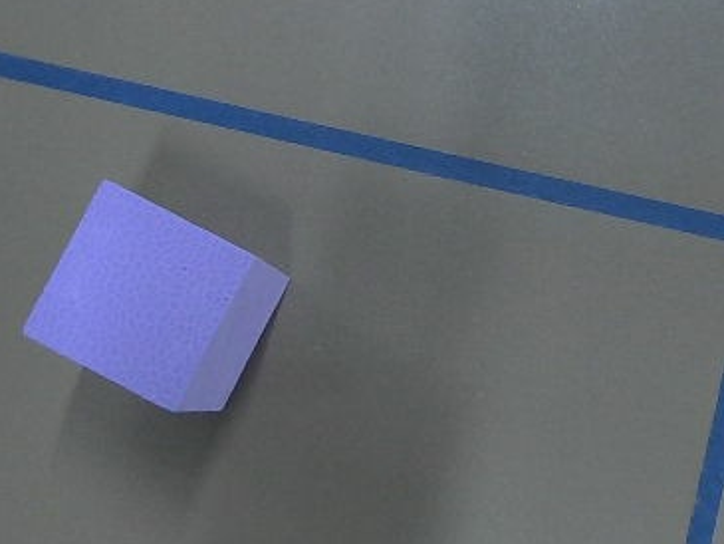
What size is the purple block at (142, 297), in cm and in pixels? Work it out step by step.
Actual size ~ 7.7 cm
Edge pixels: (61, 255), (249, 353)
Apparent size = sqrt((249 - 61)**2 + (353 - 255)**2) = 212 px
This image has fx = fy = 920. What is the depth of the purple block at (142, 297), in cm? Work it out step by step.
Depth = focal length * actual size / apparent size = 920 * 7.7 / 212 = 33.4 cm
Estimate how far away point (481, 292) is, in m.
0.37
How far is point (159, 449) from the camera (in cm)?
37.3
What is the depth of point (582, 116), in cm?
37.8
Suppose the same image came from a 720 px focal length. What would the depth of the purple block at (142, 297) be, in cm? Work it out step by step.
Depth = focal length * actual size / apparent size = 720 * 7.7 / 212 = 26.2 cm
